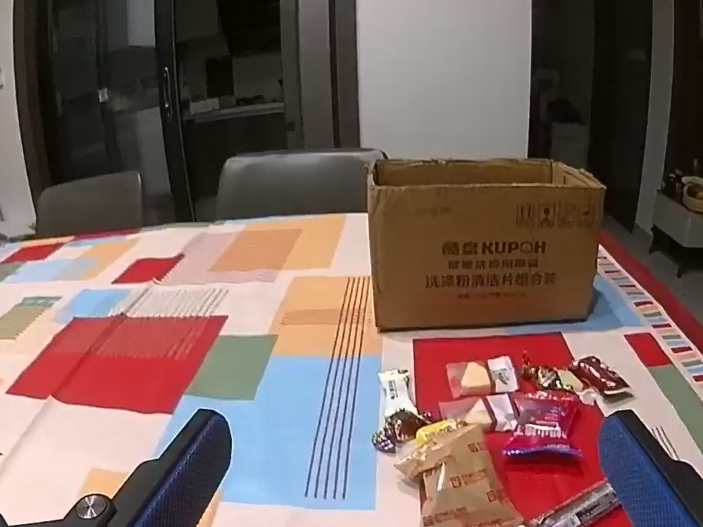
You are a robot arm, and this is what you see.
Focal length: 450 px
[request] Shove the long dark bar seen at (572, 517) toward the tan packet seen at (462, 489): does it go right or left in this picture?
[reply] Left.
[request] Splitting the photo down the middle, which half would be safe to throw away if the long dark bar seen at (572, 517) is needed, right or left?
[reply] Left.
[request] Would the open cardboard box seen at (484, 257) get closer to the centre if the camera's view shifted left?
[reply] No.
